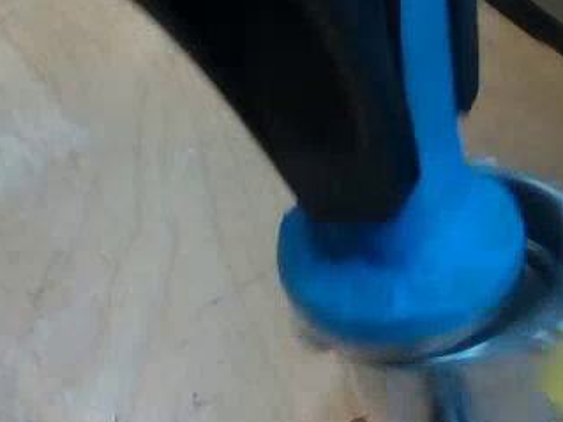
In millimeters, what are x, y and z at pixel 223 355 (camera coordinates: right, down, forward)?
(-15, 36, 268)

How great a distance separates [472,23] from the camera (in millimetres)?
201

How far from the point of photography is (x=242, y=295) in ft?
0.921

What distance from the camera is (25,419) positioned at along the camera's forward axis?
0.869ft

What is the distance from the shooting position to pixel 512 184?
233 mm

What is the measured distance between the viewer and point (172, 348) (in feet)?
0.894

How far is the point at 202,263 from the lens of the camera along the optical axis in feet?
0.952

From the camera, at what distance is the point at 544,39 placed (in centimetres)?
33.1

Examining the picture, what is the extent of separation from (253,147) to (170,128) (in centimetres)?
2.9

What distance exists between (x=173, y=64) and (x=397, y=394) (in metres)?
0.167

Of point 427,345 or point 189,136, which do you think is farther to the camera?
point 189,136

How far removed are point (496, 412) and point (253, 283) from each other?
8.8 centimetres

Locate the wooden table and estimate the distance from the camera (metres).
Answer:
(30, 216), 0.313 metres

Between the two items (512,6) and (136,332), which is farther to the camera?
(512,6)

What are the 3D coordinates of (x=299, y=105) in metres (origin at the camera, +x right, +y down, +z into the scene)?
(0.003, -0.017, 0.179)

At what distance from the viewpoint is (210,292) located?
0.929 ft

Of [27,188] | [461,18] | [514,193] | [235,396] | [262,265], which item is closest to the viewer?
[461,18]

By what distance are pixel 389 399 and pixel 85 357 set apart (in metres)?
0.090
